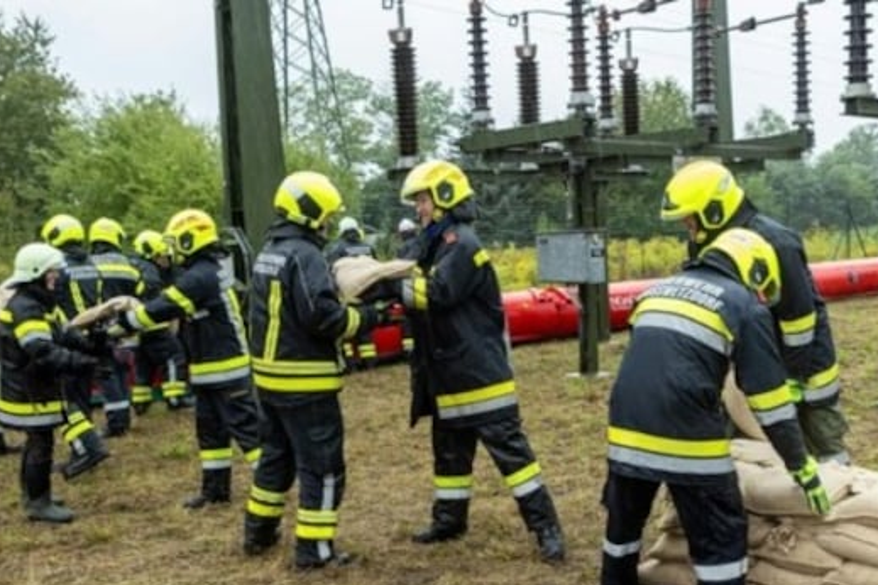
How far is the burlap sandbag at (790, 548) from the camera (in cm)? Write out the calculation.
Edges: (751, 542), (841, 559)
Physical size ≈ 35.7 cm
Size in pixels = sqrt((841 - 751)^2 + (559 - 542)^2) = 92 px
Focal length ≈ 1050 px
Depth = focal length * physical size / size in pixels = 1050 * 35.7 / 92 = 407.4 cm
